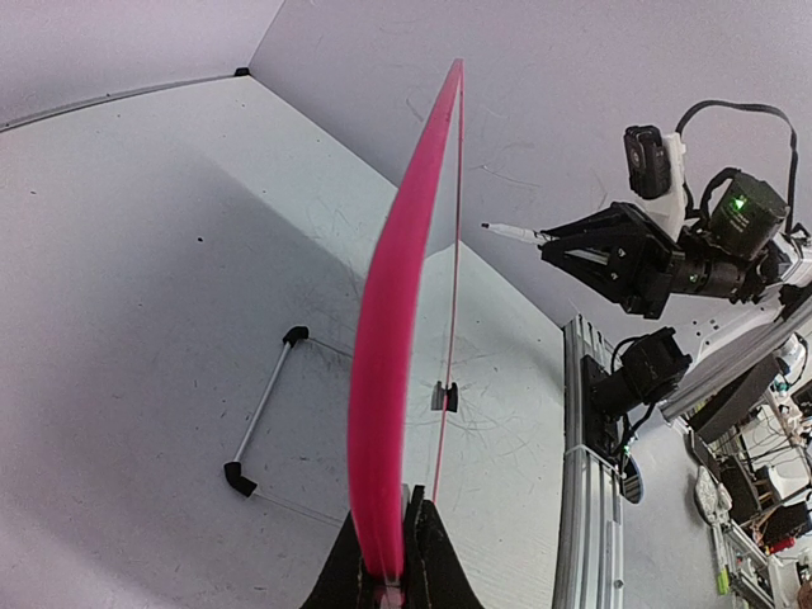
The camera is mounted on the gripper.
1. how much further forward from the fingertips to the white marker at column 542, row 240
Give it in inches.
9.9
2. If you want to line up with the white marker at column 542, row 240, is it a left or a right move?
right
